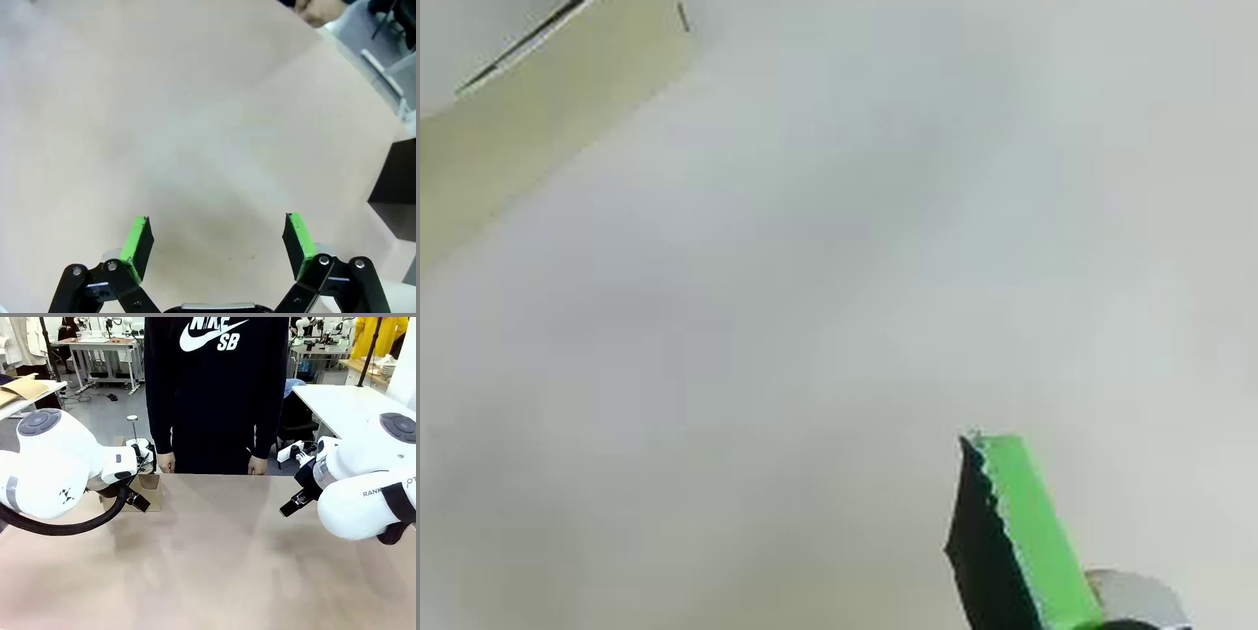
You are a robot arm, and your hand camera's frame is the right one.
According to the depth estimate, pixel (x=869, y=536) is twenty-four centimetres from the camera.
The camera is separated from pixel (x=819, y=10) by twenty-four centimetres.
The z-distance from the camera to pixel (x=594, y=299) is twenty-four centimetres.
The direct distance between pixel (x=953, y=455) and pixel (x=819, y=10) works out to eleven centimetres.
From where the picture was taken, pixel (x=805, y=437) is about twenty-four centimetres away.
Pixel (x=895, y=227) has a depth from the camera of twenty-four centimetres.
